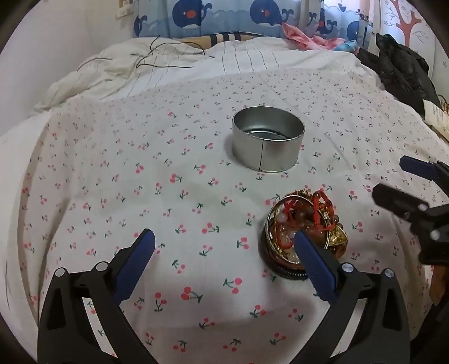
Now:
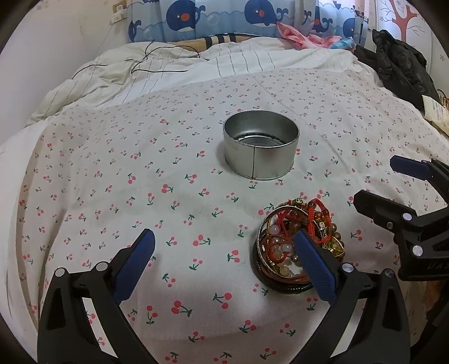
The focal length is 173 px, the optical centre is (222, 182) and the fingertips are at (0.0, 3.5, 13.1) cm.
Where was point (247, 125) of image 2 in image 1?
[254, 120]
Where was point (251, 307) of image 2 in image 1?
[261, 292]
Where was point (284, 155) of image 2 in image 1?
[290, 150]
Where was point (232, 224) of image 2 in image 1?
[241, 213]
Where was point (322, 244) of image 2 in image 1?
[327, 232]
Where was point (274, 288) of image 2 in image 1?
[282, 274]
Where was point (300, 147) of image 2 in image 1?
[304, 143]
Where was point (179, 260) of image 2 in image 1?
[188, 247]
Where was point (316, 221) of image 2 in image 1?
[321, 211]
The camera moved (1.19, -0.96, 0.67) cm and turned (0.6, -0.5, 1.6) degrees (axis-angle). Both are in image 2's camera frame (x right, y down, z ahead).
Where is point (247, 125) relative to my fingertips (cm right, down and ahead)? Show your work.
In image 1: (254, 120)
Lens distortion: small
Corrected for the turn = (254, 120) rotated by (-0.6, 0.5, -1.6) degrees = (254, 121)
Parallax in x = 254 - 247 = 7 px, too small to triangulate
Estimated depth ≈ 25.4 cm
Right of the camera ≈ 3.7 cm
Down from the camera ≈ -8.8 cm
From the fingertips = (right, down, depth) - fingertips = (3.7, -8.8, 25.4) - (0.0, 3.5, 13.1) = (3.7, -12.3, 12.3) cm
If I closed now, would that point be between the fingertips? no
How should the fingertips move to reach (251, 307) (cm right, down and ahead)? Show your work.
In image 1: (261, 292)
Lens distortion: significant, but it mostly cancels in the depth
Corrected for the turn = (261, 292) rotated by (-0.6, 0.5, -1.6) degrees = (266, 294)
Parallax in x = 266 - 251 = 15 px
Pixels from centre = 266 - 222 = 44 px
Depth = (focal length · move right - pixels from centre · move ahead) / parallax = (173 · 1.19 - 44 · 0.67) / 15 = (205.87 - 29.48) / 15 = 176.39 / 15 = 11.8 cm
Right of the camera ≈ 2.4 cm
Down from the camera ≈ 10.7 cm
From the fingertips = (right, down, depth) - fingertips = (2.4, 10.7, 11.8) - (0.0, 3.5, 13.1) = (2.4, 7.2, -1.3) cm
If I closed now, would that point be between the fingertips? no
